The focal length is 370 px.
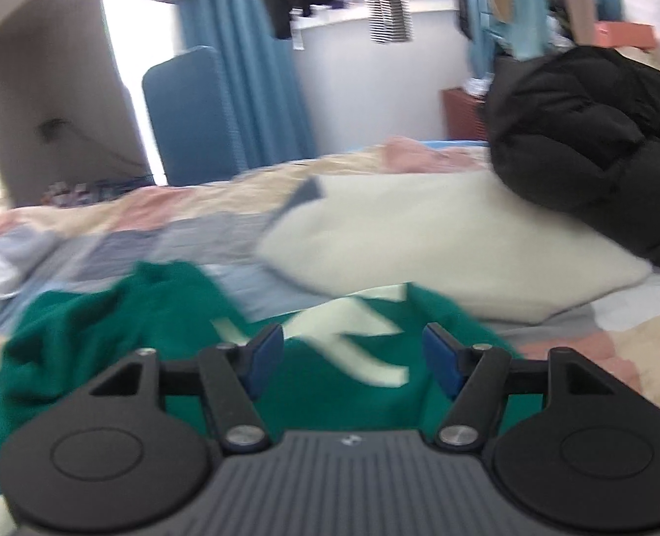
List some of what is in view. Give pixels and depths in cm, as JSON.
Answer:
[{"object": "blue curtain", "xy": [249, 87], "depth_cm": 212.9}, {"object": "black puffer jacket", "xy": [618, 151], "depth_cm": 30.6}, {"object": "cream pillow", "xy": [421, 244], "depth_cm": 37.6}]

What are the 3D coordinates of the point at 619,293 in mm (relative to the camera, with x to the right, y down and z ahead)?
(261, 27, 256)

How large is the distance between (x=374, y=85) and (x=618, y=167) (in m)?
2.287

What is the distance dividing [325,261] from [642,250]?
0.354 m

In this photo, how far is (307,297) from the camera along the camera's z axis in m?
0.381

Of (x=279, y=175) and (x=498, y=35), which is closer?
(x=279, y=175)

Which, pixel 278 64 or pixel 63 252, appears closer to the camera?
pixel 63 252

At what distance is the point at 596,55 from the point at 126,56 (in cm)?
170.0

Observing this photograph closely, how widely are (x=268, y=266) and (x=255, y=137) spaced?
2.050 meters

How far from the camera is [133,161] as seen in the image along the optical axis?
1.473 meters

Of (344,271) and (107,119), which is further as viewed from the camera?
(107,119)

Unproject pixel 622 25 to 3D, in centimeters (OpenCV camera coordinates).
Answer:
(149.7, -124.6, 111.0)

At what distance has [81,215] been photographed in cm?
86.2

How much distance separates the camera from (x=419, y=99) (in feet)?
7.691

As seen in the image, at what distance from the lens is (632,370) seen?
0.192 meters

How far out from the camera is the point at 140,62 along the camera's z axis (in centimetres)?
137.2

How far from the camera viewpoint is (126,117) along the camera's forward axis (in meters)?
1.358

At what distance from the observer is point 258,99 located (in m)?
2.157
